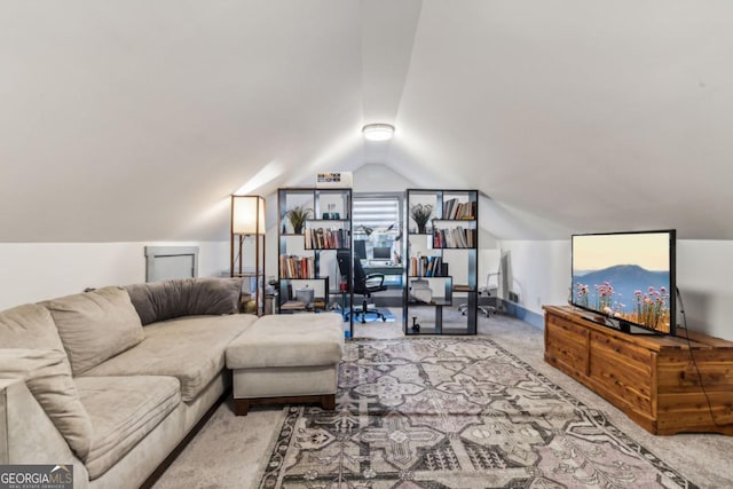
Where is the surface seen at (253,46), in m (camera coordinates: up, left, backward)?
(1.05, 0.60, -1.86)

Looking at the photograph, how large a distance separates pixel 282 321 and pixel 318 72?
6.42ft

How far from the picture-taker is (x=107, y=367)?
6.41ft

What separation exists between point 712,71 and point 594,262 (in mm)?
1839

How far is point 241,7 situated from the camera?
1573 mm

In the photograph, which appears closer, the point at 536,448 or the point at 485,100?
the point at 536,448

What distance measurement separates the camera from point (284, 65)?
2160 mm

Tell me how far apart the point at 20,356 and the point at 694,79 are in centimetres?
267

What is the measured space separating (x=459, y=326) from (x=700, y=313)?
2671mm

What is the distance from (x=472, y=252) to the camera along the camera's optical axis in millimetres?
4645

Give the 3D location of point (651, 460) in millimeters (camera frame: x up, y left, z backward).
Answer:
(-1134, -1491, -1835)

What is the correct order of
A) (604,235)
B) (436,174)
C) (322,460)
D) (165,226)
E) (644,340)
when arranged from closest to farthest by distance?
1. (322,460)
2. (644,340)
3. (604,235)
4. (165,226)
5. (436,174)

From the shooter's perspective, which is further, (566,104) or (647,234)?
(647,234)

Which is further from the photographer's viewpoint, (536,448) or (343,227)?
(343,227)

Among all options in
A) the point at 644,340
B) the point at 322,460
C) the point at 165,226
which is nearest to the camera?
the point at 322,460

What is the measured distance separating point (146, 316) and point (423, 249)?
14.0 feet

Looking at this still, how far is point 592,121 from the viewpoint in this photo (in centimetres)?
199

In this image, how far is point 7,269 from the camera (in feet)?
6.88

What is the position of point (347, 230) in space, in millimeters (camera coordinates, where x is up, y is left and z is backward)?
(178, 245, -4539)

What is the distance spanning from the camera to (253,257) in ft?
19.5

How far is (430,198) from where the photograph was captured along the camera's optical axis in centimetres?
607

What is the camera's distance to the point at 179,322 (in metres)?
2.95

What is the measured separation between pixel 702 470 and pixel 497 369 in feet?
4.94
